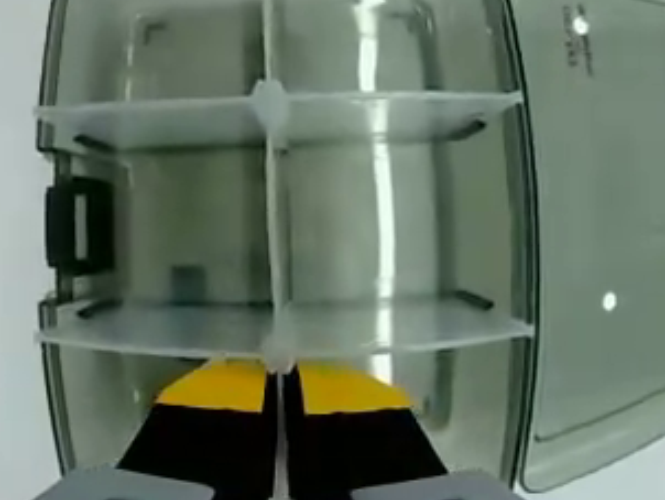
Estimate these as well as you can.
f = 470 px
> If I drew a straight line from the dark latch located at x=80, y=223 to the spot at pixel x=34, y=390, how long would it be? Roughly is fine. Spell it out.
Eight centimetres
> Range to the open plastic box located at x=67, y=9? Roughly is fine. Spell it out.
Nine centimetres
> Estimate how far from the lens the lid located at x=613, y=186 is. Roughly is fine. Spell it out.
Twelve centimetres
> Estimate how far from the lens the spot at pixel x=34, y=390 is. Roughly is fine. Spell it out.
Fourteen centimetres
